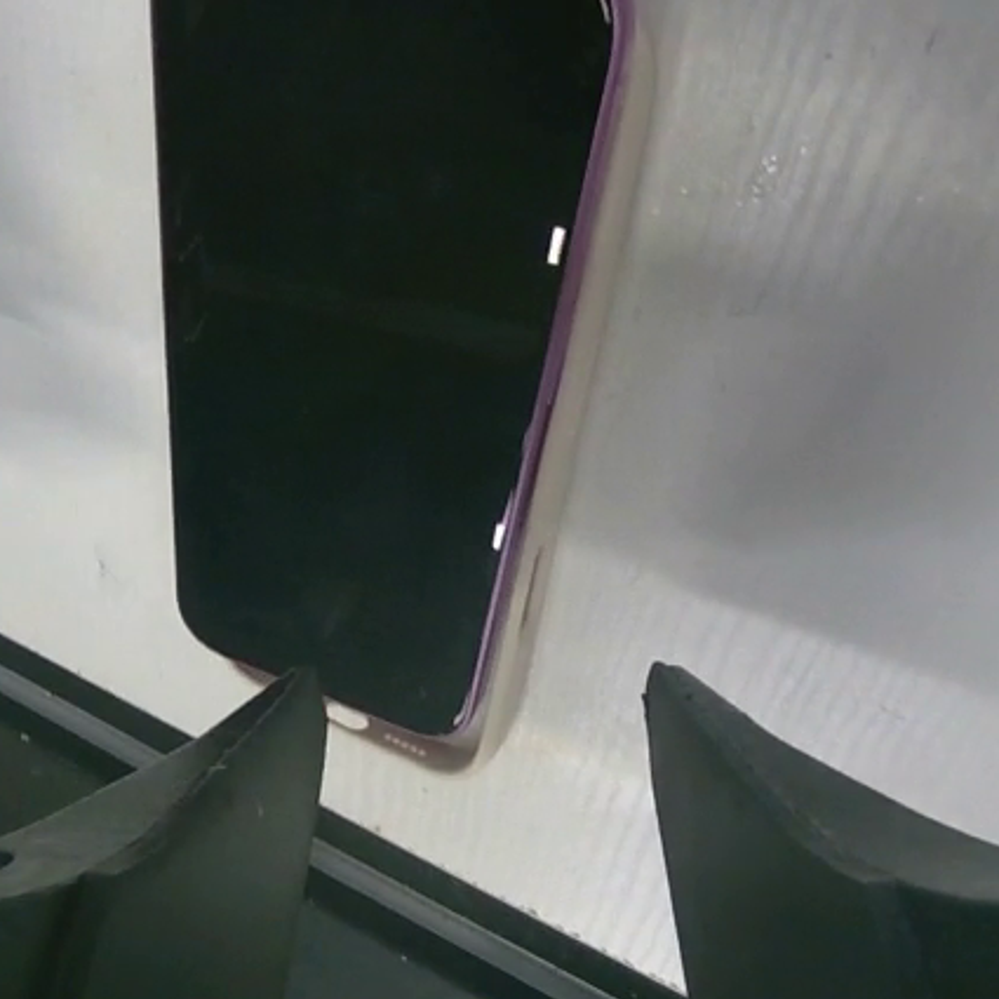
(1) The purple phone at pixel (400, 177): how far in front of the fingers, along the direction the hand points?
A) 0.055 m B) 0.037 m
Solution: A
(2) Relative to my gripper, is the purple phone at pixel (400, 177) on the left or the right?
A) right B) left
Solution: B
